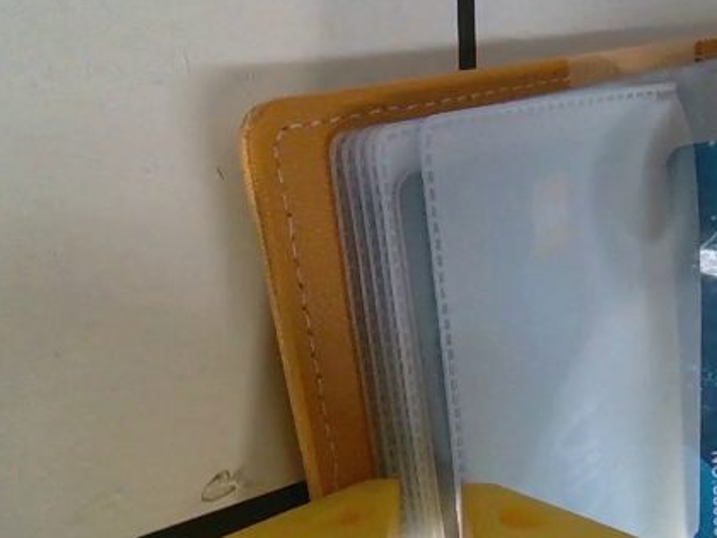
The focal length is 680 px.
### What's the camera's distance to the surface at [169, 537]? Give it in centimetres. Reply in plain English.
The camera's distance to the surface at [169, 537] comes out to 8.2 cm.

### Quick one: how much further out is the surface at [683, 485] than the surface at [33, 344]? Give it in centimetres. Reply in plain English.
The range offset of the surface at [683, 485] beyond the surface at [33, 344] is 4.2 cm.

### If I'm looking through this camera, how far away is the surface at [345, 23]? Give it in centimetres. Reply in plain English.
The surface at [345, 23] appears at a camera distance of 9.2 cm.

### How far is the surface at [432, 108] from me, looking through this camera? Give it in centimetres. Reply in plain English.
In camera coordinates, the surface at [432, 108] has a depth of 9.3 cm.

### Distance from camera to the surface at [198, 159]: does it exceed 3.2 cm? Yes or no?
Yes.

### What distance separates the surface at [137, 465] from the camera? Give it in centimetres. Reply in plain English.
In this image, the depth of the surface at [137, 465] is roughly 7.9 cm.

